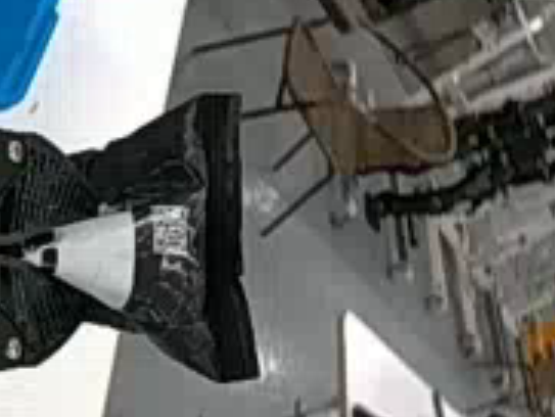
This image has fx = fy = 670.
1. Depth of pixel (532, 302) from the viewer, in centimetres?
507.0 cm
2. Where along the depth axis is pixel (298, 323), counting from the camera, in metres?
2.530 m
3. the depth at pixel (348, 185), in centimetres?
321.9 cm
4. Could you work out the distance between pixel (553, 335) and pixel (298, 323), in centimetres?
398.3 cm
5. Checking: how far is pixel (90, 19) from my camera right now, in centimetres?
67.3 cm
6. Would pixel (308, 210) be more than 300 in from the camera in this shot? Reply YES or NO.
NO
